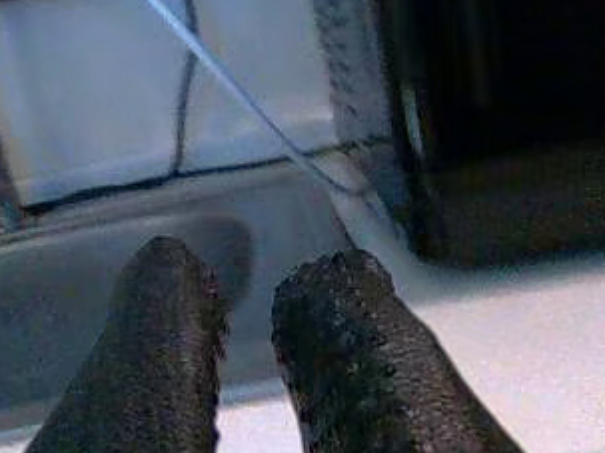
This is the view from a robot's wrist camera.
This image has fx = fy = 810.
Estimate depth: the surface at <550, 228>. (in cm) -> 33.1 cm
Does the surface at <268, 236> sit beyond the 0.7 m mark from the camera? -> no
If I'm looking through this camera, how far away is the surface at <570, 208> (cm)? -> 33.0 cm
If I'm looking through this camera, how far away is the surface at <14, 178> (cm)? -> 71.5 cm
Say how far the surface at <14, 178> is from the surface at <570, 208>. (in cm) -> 53.6 cm
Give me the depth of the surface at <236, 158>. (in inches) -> 27.9 in
